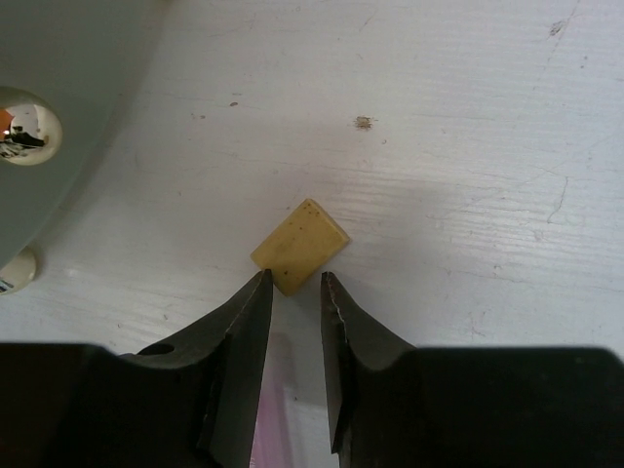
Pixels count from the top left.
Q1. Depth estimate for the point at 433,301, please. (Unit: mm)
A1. 142mm

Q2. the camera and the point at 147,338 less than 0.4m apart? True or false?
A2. true

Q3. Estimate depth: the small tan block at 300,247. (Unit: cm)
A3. 15.1cm

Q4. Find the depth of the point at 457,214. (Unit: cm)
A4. 14.0cm

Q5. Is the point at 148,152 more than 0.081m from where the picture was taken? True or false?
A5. true

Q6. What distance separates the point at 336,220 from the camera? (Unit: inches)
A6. 5.9in

